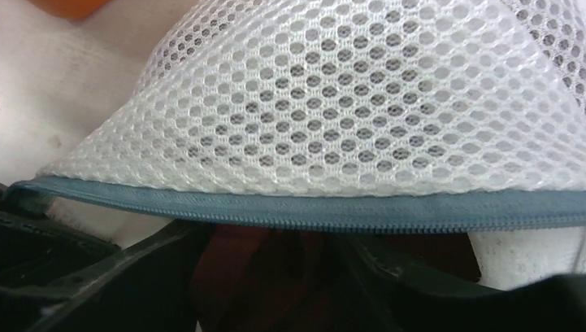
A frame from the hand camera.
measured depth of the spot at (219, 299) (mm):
133
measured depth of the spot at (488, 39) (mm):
90
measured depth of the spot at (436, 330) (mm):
53
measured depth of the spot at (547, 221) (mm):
83
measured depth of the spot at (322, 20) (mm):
90
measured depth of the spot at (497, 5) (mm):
92
